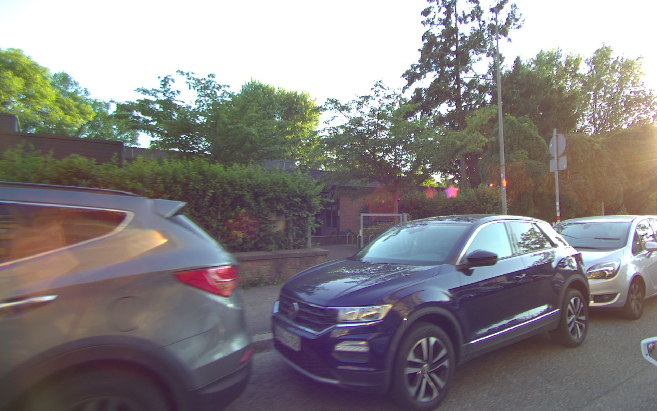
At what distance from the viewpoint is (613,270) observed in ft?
16.5

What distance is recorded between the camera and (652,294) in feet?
21.8

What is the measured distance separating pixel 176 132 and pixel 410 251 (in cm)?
751

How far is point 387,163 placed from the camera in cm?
1354

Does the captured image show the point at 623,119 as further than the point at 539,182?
Yes

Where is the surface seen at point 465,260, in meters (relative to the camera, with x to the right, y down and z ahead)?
(1.24, 0.46, 3.09)

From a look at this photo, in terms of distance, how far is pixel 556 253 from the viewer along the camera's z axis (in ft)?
13.6

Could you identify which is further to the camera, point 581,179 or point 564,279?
point 581,179

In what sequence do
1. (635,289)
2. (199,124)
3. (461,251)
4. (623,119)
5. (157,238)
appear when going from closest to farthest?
1. (157,238)
2. (461,251)
3. (635,289)
4. (199,124)
5. (623,119)

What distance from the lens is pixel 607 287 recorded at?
5.03 m

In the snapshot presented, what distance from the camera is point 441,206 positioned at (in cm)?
1338

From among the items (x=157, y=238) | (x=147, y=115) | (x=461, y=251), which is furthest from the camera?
(x=147, y=115)

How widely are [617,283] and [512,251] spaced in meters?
2.79

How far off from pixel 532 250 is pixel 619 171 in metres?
16.5

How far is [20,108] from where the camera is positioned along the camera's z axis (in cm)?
2466

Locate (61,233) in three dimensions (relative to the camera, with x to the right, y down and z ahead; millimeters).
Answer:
(-2272, 208, 2838)

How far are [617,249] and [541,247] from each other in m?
2.47

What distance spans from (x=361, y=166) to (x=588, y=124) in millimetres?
32147

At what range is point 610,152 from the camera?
16.0 m

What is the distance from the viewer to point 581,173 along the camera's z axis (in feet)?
51.6

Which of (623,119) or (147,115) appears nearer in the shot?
(147,115)

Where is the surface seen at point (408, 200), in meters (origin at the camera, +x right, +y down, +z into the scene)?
(3.63, -0.32, 15.81)

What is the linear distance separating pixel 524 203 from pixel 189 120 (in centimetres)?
1547
